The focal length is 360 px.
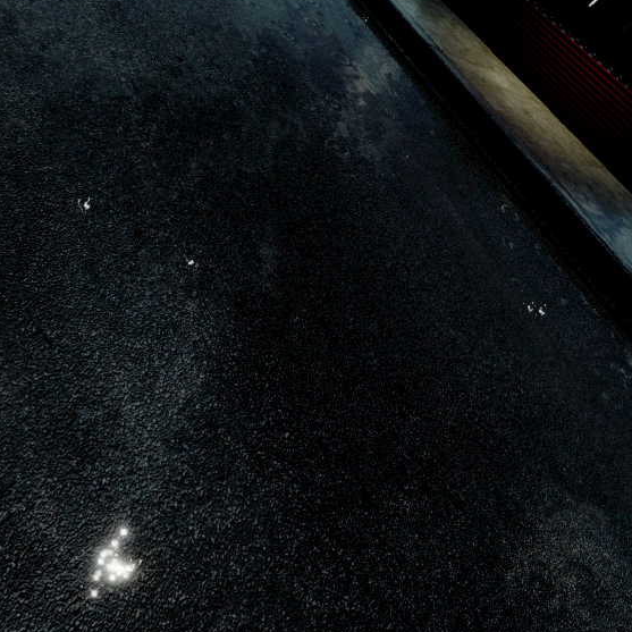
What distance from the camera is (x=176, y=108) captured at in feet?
8.85

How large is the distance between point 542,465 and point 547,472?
0.15ft

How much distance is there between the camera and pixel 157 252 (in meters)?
2.01

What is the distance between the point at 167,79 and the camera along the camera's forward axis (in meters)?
2.83

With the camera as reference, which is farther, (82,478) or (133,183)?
(133,183)

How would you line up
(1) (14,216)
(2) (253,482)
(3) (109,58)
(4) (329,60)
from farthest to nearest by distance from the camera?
(4) (329,60)
(3) (109,58)
(1) (14,216)
(2) (253,482)

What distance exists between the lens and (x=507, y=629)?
5.79 feet

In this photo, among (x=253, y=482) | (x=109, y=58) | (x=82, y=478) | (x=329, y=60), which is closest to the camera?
(x=82, y=478)

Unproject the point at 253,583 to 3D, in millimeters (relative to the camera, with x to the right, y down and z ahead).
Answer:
(-240, 1033, 1459)

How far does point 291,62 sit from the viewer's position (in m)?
3.86

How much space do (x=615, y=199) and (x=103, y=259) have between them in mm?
6828

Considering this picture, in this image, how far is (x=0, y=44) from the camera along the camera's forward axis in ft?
7.57

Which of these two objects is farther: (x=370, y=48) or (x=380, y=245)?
(x=370, y=48)

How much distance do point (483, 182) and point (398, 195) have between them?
5.53ft

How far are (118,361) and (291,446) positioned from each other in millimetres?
884

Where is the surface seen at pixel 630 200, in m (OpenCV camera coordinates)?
(5.09, -1.88, 5.70)

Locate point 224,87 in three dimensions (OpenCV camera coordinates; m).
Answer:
(-0.80, -1.99, 3.09)

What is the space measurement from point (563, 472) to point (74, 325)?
3004 millimetres

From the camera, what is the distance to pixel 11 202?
5.98ft

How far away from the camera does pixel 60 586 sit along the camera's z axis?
125 cm

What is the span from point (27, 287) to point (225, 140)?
5.70ft

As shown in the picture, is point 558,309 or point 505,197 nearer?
point 558,309

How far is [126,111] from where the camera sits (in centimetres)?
246
